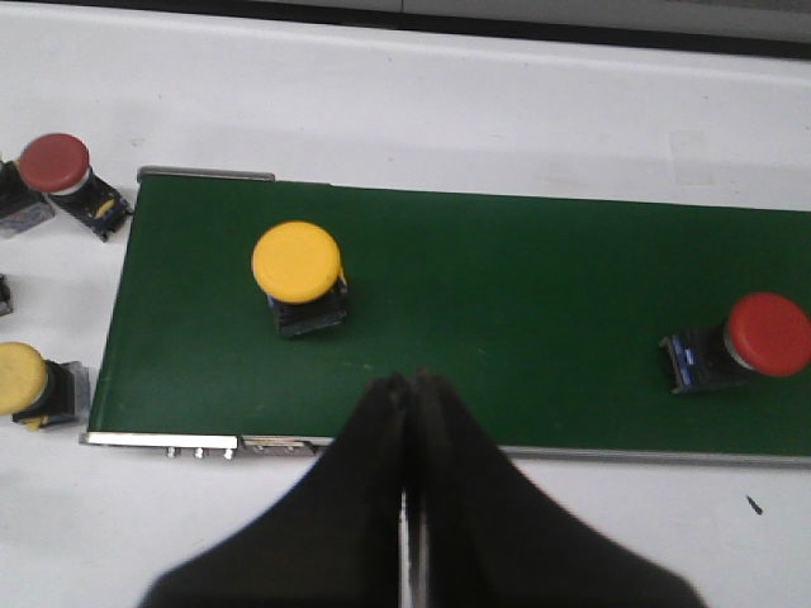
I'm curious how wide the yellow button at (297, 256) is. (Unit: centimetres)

4.0 cm

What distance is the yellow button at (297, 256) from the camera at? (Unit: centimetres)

28.7 cm

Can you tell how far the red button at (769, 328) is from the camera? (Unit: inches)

11.5 in

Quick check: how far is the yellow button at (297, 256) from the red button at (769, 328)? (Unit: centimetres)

22.3 cm

